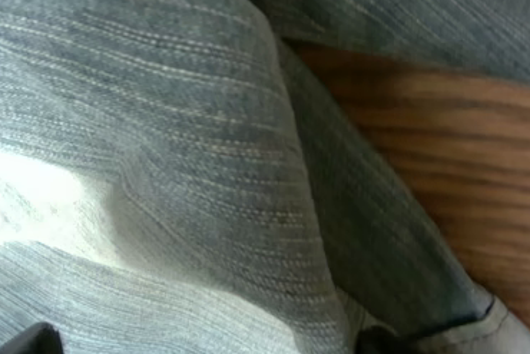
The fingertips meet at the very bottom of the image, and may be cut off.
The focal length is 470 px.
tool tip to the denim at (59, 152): 68 millimetres.
